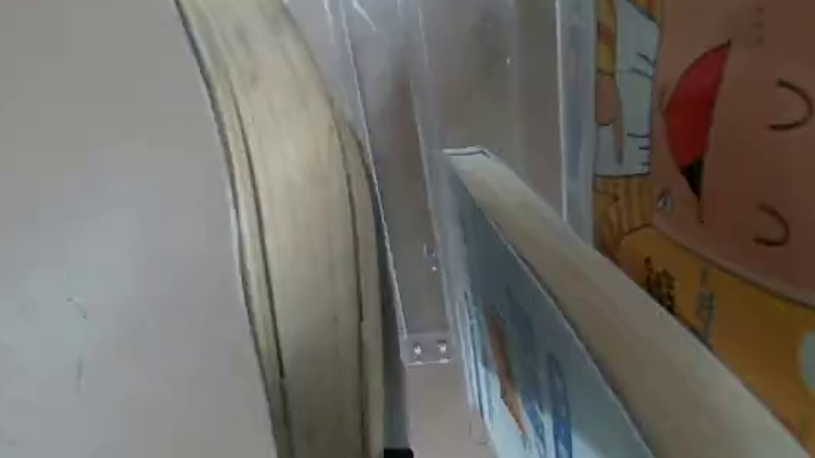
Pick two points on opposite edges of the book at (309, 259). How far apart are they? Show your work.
True span ≈ 2.2 cm
Endpoints: (242, 274), (375, 245)
Span in the image = √((375 − 242)² + (274 − 245)²) = 136 px
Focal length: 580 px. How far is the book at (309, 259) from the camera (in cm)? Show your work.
Depth = focal length × true span / span in the image = 580 × 2.2 / 136 = 9.4 cm
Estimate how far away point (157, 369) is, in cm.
49.2
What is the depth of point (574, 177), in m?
0.20
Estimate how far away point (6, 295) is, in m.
0.47
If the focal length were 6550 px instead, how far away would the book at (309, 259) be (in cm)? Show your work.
Depth = focal length × true span / span in the image = 6550 × 2.2 / 136 = 106.0 cm
